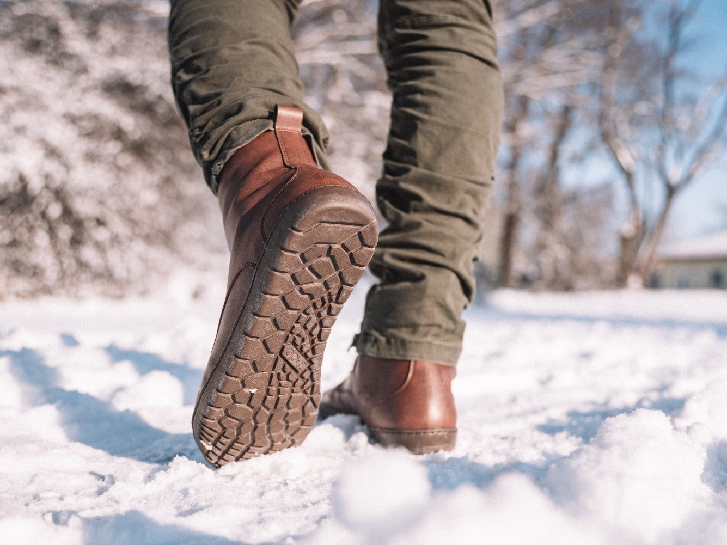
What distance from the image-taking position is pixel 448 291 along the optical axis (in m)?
0.90

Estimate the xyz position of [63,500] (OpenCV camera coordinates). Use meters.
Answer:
(-0.34, 0.26, 0.63)

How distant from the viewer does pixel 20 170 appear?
4538mm

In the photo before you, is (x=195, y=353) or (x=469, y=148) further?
(x=195, y=353)

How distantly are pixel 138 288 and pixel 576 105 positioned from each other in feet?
19.2

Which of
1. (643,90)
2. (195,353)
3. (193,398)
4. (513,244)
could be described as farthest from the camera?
(513,244)

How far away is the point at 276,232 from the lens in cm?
66

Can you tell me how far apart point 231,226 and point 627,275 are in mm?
10033

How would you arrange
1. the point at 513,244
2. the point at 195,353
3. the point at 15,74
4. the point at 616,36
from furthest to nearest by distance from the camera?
the point at 513,244
the point at 616,36
the point at 15,74
the point at 195,353

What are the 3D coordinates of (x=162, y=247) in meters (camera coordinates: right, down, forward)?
(-2.00, -0.25, 5.48)

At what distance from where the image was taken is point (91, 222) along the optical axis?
4.95 meters

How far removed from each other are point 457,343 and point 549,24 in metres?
7.24

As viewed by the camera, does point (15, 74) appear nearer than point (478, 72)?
No

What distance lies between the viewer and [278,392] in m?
0.72

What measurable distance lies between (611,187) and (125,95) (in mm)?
12689

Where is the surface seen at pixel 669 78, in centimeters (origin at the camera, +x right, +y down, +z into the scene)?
(589, -374, 1032)

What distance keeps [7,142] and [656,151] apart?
1044cm

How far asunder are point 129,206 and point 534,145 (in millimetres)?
6769

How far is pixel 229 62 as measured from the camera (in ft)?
2.65

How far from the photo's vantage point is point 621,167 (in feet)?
32.0

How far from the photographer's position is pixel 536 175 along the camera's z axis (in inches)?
476

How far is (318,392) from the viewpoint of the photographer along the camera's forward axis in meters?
0.77

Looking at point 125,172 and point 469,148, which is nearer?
point 469,148
